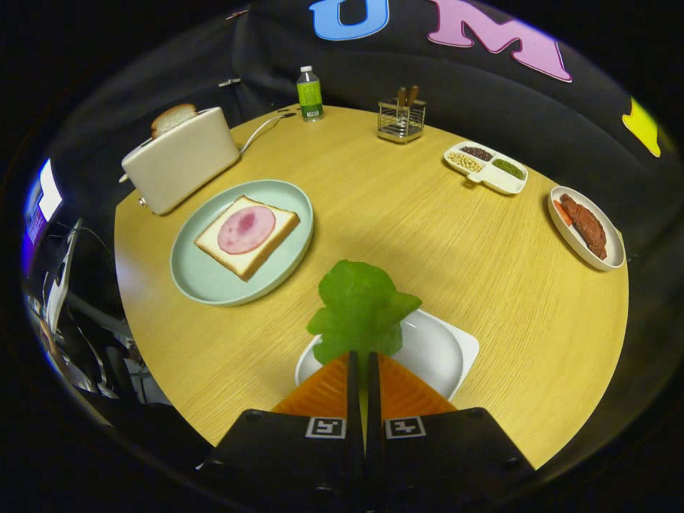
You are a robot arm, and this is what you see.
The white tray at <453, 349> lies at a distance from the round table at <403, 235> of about 16.4 centimeters.
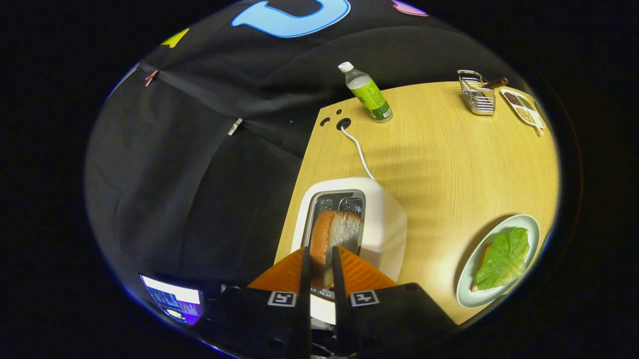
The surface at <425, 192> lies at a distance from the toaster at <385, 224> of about 17.9 centimeters.
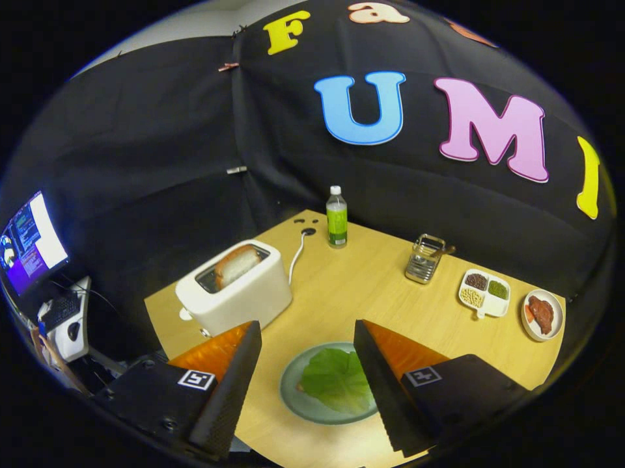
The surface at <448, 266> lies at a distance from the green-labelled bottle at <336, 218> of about 37.6 centimeters.
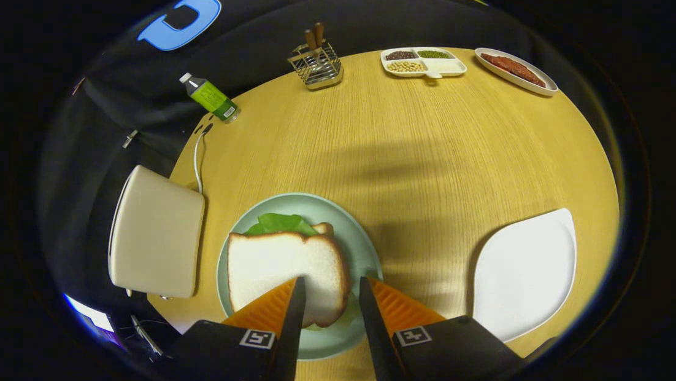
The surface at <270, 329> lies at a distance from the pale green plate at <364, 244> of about 12.0 centimeters.
